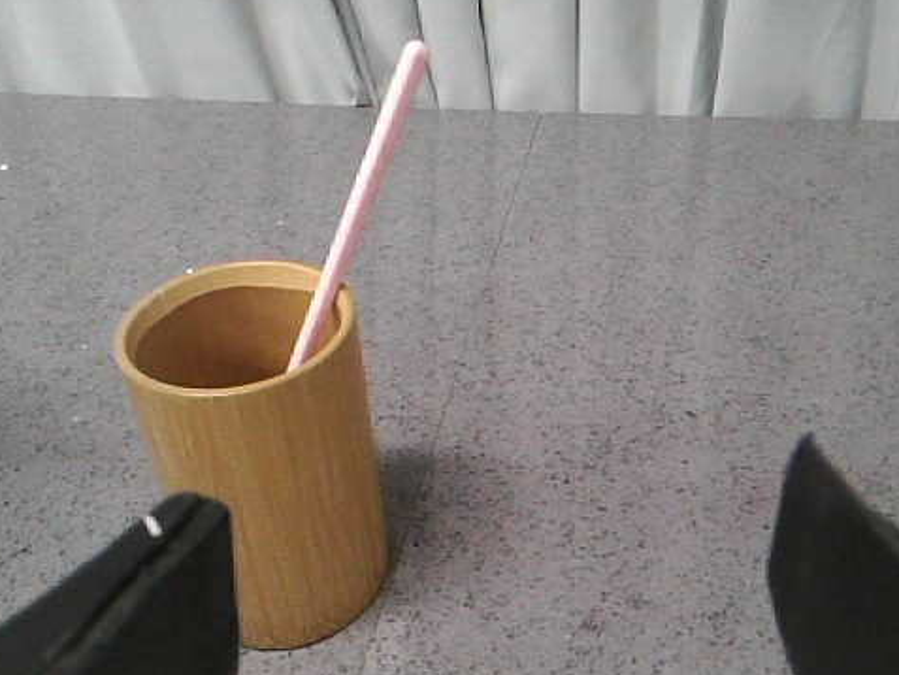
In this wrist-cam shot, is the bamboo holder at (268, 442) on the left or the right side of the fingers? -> left
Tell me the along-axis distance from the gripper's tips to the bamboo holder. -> 17.2 cm
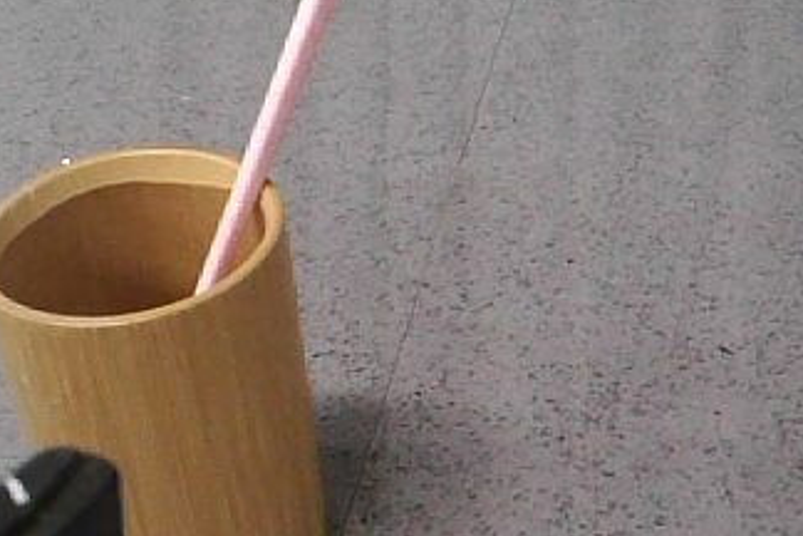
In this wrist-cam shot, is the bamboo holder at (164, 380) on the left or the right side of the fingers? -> left
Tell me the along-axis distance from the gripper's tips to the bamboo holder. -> 17.2 cm
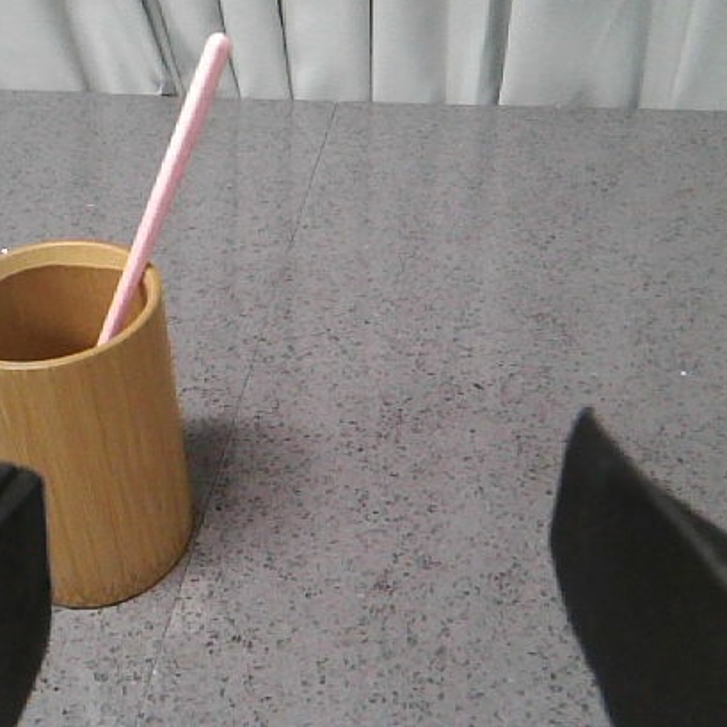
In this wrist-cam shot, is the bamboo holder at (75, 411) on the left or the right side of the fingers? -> left
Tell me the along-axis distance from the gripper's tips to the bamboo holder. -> 17.2 cm
